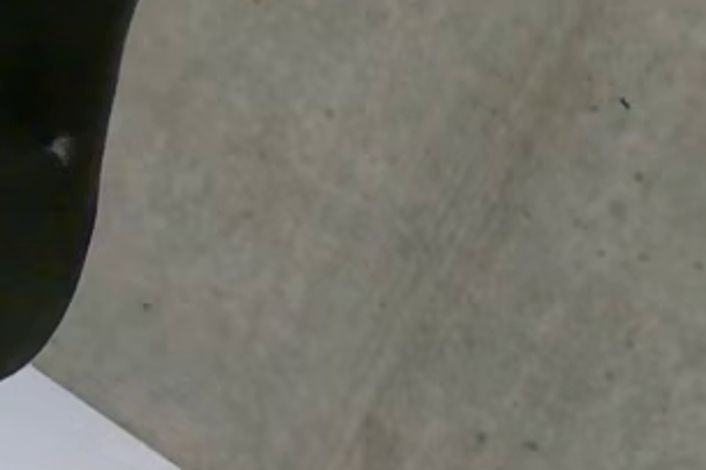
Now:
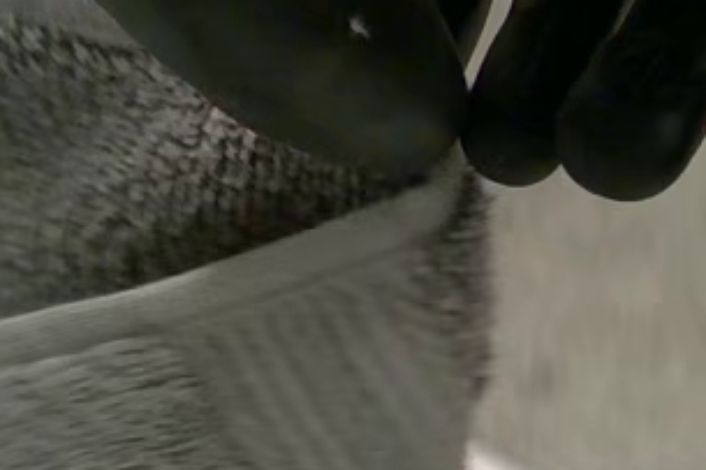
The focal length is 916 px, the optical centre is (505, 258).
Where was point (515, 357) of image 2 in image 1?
out of view
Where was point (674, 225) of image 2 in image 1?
out of view
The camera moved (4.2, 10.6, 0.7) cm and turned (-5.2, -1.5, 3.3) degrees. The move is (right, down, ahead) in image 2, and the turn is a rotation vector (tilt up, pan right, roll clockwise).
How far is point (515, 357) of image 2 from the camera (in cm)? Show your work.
Same point in image 1: out of view, so can't triangulate
Estimated depth ≈ 68.4 cm
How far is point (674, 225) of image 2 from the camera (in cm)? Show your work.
Same point in image 1: out of view, so can't triangulate
Estimated depth ≈ 64.6 cm
